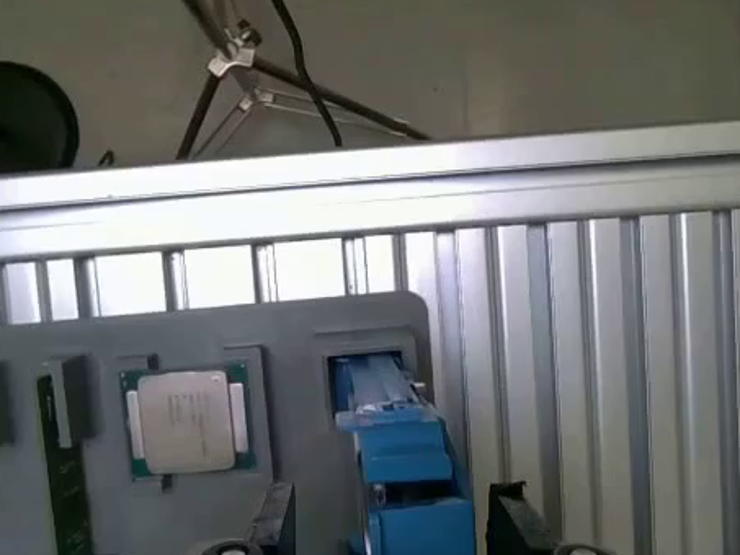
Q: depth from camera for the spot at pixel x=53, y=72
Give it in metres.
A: Measured from the camera, the spot at pixel x=53, y=72 is 1.101 m away.
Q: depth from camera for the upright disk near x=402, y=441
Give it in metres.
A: Measured from the camera, the upright disk near x=402, y=441 is 0.137 m away.
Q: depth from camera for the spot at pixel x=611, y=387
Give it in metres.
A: Measured from the camera, the spot at pixel x=611, y=387 is 0.286 m away.
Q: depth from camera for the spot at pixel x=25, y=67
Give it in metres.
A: Measured from the camera, the spot at pixel x=25, y=67 is 1.080 m away.
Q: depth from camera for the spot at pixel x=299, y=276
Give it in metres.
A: Measured from the camera, the spot at pixel x=299, y=276 is 0.282 m away.
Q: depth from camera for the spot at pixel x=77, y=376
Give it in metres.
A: Measured from the camera, the spot at pixel x=77, y=376 is 0.260 m away.
